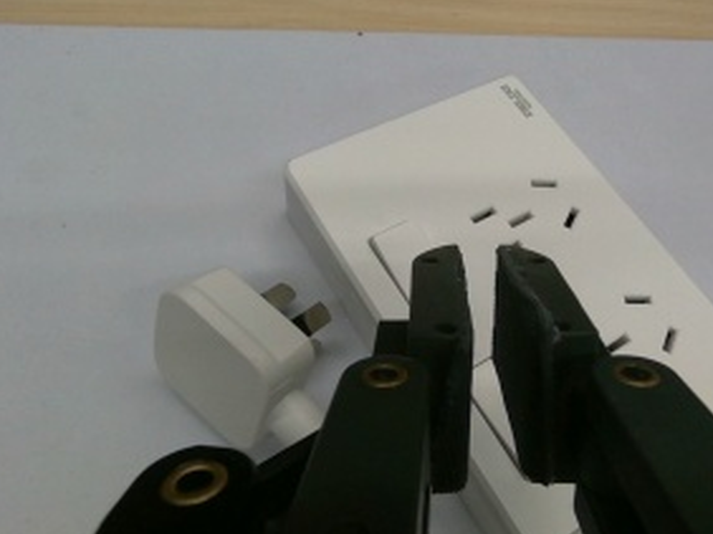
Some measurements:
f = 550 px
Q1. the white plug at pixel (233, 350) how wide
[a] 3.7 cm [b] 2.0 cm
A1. [a]

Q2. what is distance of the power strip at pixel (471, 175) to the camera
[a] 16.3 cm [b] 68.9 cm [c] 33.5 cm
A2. [a]

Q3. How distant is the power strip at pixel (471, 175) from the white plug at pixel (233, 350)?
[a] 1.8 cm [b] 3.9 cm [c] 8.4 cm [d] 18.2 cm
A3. [c]

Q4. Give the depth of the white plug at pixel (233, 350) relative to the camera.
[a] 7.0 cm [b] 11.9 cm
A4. [b]

